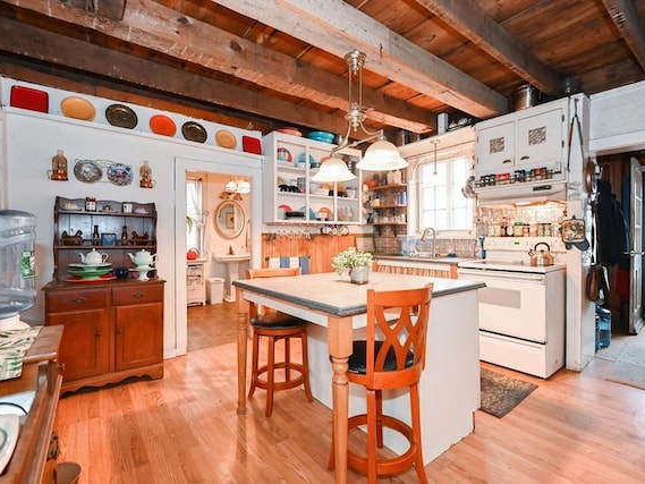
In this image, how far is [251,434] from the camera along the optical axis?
2085 millimetres

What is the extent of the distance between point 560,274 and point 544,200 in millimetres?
721

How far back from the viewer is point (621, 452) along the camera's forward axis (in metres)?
1.85

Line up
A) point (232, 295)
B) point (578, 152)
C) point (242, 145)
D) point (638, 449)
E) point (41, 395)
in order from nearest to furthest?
1. point (41, 395)
2. point (638, 449)
3. point (578, 152)
4. point (242, 145)
5. point (232, 295)

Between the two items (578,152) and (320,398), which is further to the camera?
(578,152)

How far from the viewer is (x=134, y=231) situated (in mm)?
3254

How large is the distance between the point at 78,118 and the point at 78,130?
121mm

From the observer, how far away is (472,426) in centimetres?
207

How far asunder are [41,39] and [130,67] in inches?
22.8

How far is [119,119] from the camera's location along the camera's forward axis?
3.20 meters

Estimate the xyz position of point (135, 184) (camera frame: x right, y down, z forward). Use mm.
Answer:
(-1788, -554, 3293)

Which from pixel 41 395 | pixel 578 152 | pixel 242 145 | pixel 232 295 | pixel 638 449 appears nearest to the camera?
pixel 41 395

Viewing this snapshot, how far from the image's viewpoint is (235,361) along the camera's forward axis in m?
3.32

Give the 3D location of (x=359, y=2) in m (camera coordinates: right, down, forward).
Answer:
(0.24, -1.54, 2.19)

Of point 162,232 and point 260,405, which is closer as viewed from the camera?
point 260,405

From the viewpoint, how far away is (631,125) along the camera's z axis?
2.87 metres

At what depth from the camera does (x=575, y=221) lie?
117 inches

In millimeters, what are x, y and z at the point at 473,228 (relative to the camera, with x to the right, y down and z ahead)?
(1827, -164, 4065)

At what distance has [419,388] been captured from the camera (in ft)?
5.86

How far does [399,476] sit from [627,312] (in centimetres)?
419

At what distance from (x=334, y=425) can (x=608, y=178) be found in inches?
196

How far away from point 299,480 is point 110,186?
2.91m
